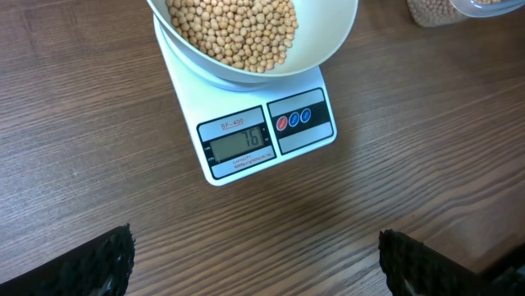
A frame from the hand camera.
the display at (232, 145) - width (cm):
2.0
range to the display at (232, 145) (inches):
10.1
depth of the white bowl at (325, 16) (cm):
23.5
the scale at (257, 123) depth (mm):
264
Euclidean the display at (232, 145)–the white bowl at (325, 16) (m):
0.143
